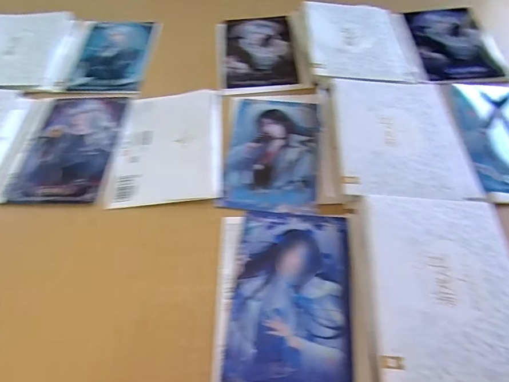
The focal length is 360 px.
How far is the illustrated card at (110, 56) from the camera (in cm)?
56.6
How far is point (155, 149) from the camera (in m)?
0.44
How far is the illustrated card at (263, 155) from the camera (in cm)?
43.6
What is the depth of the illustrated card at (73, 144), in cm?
45.5
